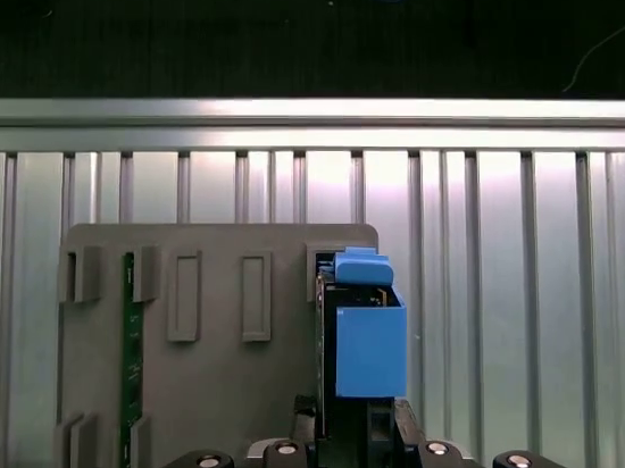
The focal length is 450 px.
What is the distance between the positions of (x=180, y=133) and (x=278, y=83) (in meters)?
0.87

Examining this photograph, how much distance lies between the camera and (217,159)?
1.016 ft

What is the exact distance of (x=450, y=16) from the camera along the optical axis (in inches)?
44.48

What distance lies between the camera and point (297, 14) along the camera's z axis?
1129mm

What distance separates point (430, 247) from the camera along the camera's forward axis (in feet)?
1.01

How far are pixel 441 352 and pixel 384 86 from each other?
0.94 meters

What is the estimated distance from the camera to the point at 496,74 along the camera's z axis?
1.12m

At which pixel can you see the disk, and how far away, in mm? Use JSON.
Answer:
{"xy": [369, 344], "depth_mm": 124}

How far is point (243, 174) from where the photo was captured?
1.021 feet

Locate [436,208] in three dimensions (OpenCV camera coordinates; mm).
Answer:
(87, -18, 310)

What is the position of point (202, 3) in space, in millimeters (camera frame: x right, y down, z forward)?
(-278, -584, 1130)

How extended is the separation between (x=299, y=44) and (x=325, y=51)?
0.07 m

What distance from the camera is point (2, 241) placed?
0.31 meters

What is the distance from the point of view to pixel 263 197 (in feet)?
1.01

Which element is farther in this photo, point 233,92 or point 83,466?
point 233,92

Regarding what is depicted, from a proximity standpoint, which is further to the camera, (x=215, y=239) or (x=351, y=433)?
(x=215, y=239)

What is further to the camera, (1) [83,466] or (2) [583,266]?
(2) [583,266]

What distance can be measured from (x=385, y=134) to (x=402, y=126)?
1.4cm
